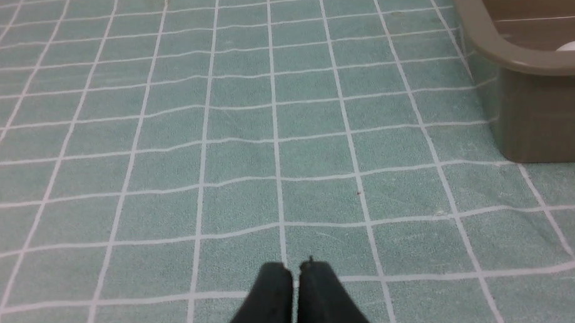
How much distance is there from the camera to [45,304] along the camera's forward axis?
0.277m

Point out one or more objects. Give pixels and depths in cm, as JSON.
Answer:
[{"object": "brown bin", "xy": [531, 62], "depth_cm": 25.6}]

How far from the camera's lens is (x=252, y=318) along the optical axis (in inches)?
3.56

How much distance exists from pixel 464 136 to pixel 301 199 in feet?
0.376

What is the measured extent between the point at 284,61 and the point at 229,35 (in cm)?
6.2

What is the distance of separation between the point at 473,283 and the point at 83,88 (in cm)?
30.1

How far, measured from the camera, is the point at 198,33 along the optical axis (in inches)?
18.41

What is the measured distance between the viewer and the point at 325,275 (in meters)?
0.107

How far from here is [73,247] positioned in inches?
11.95

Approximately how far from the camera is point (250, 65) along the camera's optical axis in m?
0.429

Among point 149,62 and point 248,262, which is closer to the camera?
point 248,262

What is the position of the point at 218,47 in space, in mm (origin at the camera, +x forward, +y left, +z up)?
(451, 55, 91)

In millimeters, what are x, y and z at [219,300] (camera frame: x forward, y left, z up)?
(274, 33, -68)

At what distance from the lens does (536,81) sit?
27.8 centimetres

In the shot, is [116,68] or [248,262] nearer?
[248,262]

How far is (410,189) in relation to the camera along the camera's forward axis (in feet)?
1.062

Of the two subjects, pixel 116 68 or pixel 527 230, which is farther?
pixel 116 68

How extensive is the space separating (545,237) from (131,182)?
0.233m
